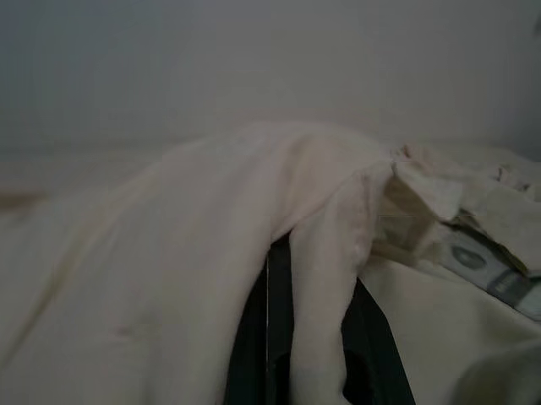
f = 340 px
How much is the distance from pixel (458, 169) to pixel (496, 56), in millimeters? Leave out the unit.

532

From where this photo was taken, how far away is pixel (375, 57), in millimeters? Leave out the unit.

872

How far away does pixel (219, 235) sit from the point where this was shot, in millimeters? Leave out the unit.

94

